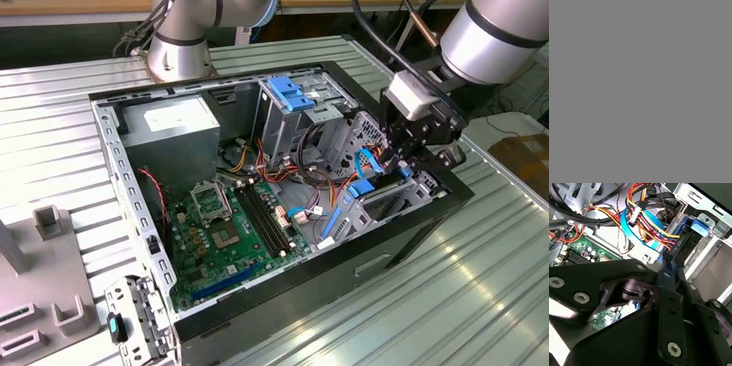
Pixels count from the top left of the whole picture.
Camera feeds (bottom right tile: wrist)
Let me check the distance from pixel (x=583, y=227) to the disk at (x=687, y=243). [meters] Digits only.
=> 0.211
Of the disk at (x=687, y=243) and pixel (x=583, y=227), which sits deeper in the scene?
=> pixel (x=583, y=227)
Let me know the depth of pixel (x=618, y=285). [meters] Digits only.
=> 0.107
What distance separates pixel (x=692, y=198) from the camera? [meters] Digits only.
=> 0.142
What is the distance between the camera and pixel (x=714, y=199)? [meters] Digits only.
=> 0.136
what is distance of pixel (x=623, y=197) to the camera
[meters] Digits only.
=> 0.306
